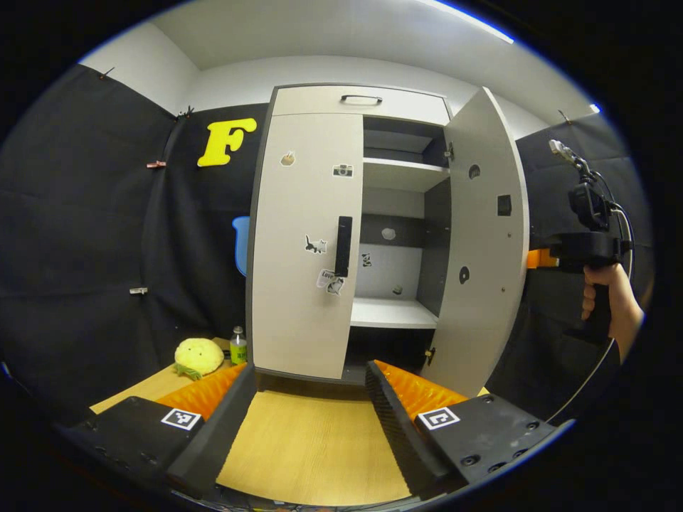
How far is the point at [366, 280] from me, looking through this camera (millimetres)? about 832 millimetres
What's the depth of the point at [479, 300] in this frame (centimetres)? about 36.9 centimetres
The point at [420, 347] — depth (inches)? about 26.7 inches
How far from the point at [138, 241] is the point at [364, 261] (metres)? about 1.026 metres
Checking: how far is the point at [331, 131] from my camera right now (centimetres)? about 50.7 centimetres
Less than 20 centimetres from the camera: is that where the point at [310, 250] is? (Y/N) N
